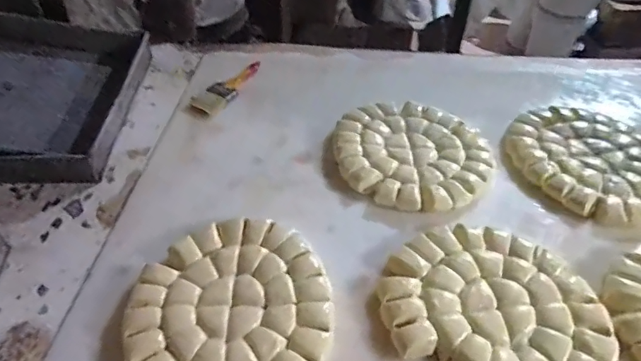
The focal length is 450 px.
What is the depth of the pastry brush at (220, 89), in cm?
96.1
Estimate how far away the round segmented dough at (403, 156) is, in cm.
81.2
